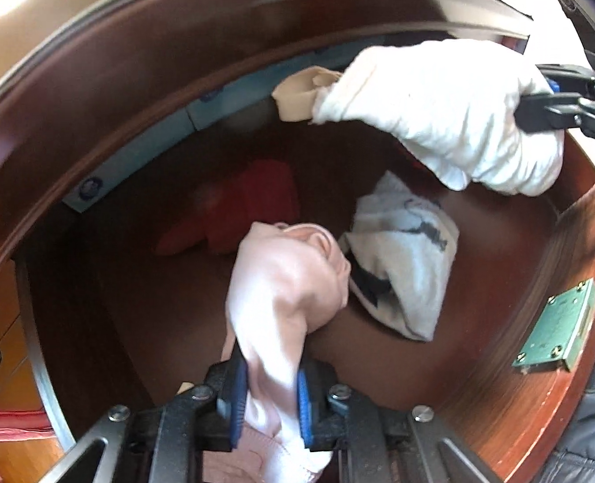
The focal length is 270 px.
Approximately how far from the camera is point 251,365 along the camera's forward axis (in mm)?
86

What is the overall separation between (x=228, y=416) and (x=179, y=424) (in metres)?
0.01

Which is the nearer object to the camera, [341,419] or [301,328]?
[341,419]

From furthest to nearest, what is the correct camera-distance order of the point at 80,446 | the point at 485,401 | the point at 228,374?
1. the point at 485,401
2. the point at 228,374
3. the point at 80,446

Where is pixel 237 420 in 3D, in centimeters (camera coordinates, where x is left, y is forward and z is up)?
(1.6, 6.3, -5.1)

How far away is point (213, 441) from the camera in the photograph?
0.05 metres

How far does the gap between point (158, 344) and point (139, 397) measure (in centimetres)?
3.7

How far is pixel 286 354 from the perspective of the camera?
85 millimetres

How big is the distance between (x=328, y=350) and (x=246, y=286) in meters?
0.08

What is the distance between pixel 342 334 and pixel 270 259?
0.08 meters

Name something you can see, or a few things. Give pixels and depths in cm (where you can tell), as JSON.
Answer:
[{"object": "pink underwear", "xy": [284, 289], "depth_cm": 9.5}, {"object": "drawer", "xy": [544, 395]}]

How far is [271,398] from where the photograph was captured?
8.3 centimetres

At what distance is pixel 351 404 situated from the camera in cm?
6.7

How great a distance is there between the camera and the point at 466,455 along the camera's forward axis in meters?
0.04

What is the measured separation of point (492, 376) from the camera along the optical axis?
0.13m

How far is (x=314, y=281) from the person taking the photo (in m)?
0.10

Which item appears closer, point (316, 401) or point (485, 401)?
point (316, 401)

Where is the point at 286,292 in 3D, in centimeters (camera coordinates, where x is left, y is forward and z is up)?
(0.4, 9.5, -1.8)
